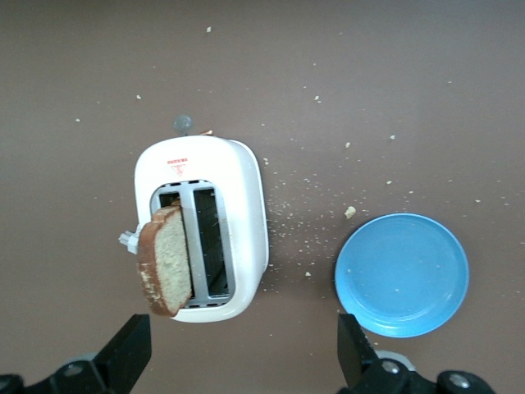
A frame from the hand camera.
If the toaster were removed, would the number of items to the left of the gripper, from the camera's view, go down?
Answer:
Yes.
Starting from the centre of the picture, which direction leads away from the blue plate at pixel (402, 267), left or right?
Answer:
Left.
